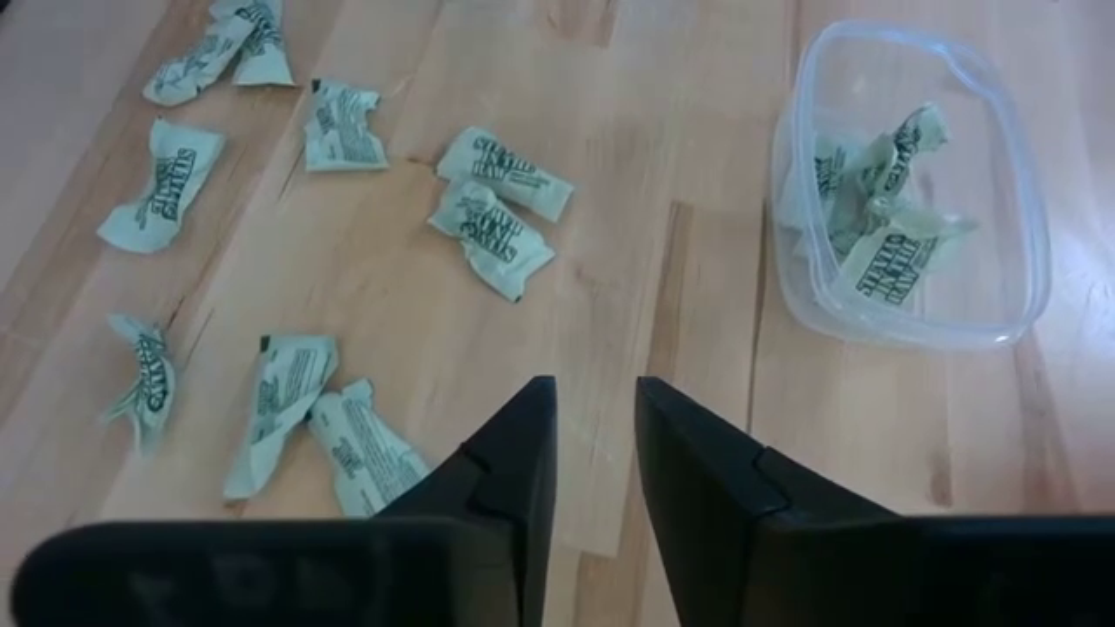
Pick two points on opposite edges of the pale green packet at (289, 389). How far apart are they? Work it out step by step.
Actual size ≈ 5.2 cm
Edge pixels: (267, 481), (303, 337)
Apparent size = √((303 − 267)² + (481 − 337)²) = 148 px
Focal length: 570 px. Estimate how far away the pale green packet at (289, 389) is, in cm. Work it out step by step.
Distance from the camera = focal length × actual size ÷ apparent size = 570 × 5.2 ÷ 148 = 20.0 cm
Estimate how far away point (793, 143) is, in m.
0.229
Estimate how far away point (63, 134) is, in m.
0.235
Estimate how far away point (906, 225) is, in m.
0.221
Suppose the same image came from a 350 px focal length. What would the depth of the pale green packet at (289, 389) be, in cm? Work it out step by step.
Distance from the camera = focal length × actual size ÷ apparent size = 350 × 5.2 ÷ 148 = 12.3 cm
